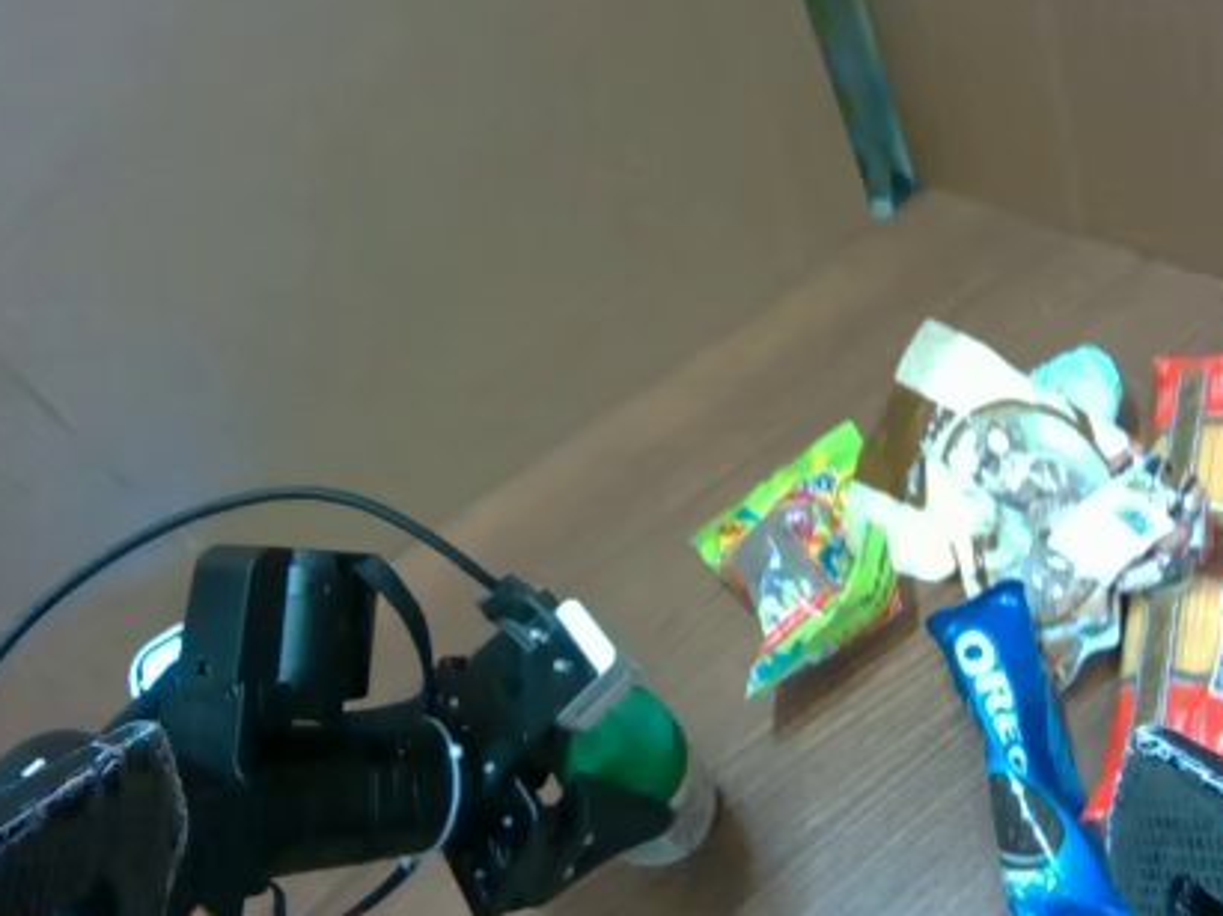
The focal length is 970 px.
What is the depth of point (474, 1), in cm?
69.6
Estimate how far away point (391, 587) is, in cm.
39.0
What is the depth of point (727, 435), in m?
0.779
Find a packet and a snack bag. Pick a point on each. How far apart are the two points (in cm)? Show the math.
Packet: pixel (1060, 899), depth ≈ 40.1 cm
Snack bag: pixel (798, 557), depth ≈ 56.7 cm
Gap across the image ≈ 14.7 cm
Depth gap = 56.7 − 40.1 = 16.6 cm
Total distance = √(gap across the image² + depth gap²) = √(14.7² + 16.6²) = 22.2 cm
